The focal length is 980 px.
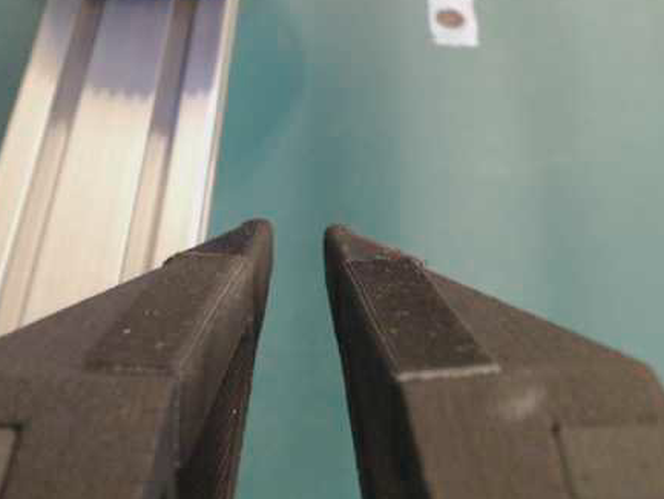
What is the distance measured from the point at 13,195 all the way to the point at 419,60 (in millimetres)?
161

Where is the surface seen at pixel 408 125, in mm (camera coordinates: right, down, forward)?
(27, -44, 347)

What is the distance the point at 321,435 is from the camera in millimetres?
268

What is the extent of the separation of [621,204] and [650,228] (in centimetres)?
1.3

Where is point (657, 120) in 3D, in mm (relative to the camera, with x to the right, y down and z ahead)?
(122, -48, 363)

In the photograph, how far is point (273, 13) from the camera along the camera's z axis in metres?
0.38

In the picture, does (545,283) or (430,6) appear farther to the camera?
(430,6)

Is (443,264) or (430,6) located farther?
(430,6)

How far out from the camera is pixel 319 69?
361 millimetres

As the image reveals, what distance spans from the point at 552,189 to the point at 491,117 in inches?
1.50

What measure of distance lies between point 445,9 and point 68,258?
0.625 feet

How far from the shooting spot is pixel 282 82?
13.99 inches

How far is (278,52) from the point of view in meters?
0.37

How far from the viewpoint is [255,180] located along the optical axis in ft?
1.06

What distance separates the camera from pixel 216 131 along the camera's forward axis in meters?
0.33

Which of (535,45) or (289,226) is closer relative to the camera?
(289,226)

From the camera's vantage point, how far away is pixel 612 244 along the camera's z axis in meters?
0.32

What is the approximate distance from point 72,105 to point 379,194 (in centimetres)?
10.6

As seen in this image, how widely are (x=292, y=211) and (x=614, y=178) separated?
115 mm

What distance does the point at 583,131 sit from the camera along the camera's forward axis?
0.35 meters

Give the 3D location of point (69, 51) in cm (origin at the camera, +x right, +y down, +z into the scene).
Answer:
(-9.1, -6.9, 33.6)
